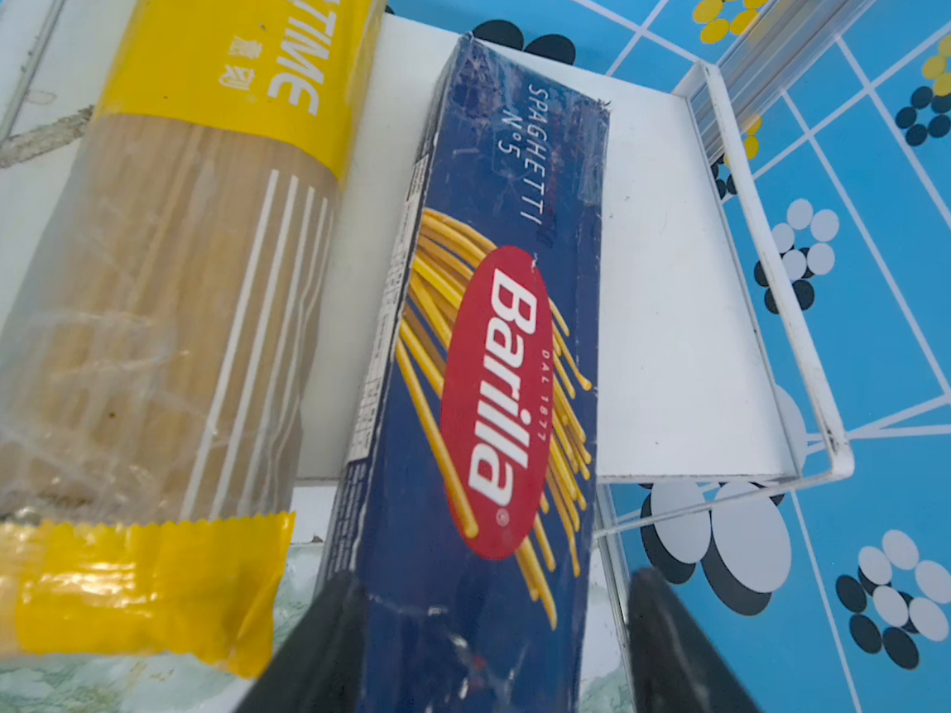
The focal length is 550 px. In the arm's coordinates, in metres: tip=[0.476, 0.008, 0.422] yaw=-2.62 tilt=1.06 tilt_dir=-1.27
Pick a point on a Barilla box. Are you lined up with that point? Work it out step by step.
Barilla box: pixel (463, 504)
Spot straight below the gripper: (426, 609)
Gap right in the image ≈ 0.008 m
Gap up in the image ≈ 0.022 m
Image right, in the arm's axes = (cos(yaw), sin(yaw)) = (cos(-2.62), sin(-2.62)) = (-0.867, -0.498)
Image up, in the arm's axes = (-sin(yaw), cos(yaw)) = (0.498, -0.867)
Move = gap right * image right + gap up * image up = 0.008 * (-0.867, -0.498) + 0.022 * (0.498, -0.867) = (0.004, -0.023) m
Target = tip + move = (0.476, 0.008) + (0.004, -0.023) = (0.480, -0.015) m
Distance to move = sqrt(0.004^2 + (-0.023)^2) = 0.023 m
Lined up (within 0.02 m)? 0.023 >= 0.02, so no
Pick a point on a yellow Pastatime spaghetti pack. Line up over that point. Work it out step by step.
Yellow Pastatime spaghetti pack: pixel (105, 538)
Spot straight below the gripper: (426, 609)
Gap right in the image ≈ -0.066 m
Gap up in the image ≈ 0.010 m
Image right, in the arm's axes = (cos(yaw), sin(yaw)) = (cos(-2.62), sin(-2.62)) = (-0.867, -0.498)
Image up, in the arm's axes = (-sin(yaw), cos(yaw)) = (0.498, -0.867)
Move = gap right * image right + gap up * image up = -0.066 * (-0.867, -0.498) + 0.010 * (0.498, -0.867) = (0.062, 0.024) m
Target = tip + move = (0.476, 0.008) + (0.062, 0.024) = (0.538, 0.032) m
Distance to move = sqrt(0.062^2 + 0.024^2) = 0.066 m
Already lined up (within 0.02 m)? 0.066 >= 0.02, so no
